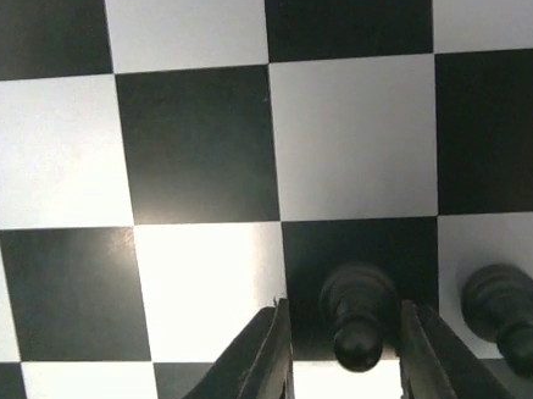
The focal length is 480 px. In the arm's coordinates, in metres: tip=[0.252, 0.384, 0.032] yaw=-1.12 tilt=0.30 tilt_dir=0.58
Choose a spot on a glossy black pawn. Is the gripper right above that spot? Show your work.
Glossy black pawn: at (503, 305)
Going straight down, the gripper lands at: (345, 329)
Offset right in the image ≈ 0.029 m
Offset up in the image ≈ 0.008 m
Image right, in the arm's axes = (cos(yaw), sin(yaw)) = (cos(-1.12), sin(-1.12)) = (0.436, -0.900)
Image up, in the arm's axes = (-sin(yaw), cos(yaw)) = (0.900, 0.436)
Move = offset right * image right + offset up * image up = 0.029 * (0.436, -0.900) + 0.008 * (0.900, 0.436) = (0.020, -0.023) m
New position = tip + move = (0.252, 0.384) + (0.020, -0.023) = (0.272, 0.361) m
Distance to move = sqrt(0.020^2 + (-0.023)^2) = 0.030 m
Lined up (within 0.02 m)? 0.030 >= 0.02, so no
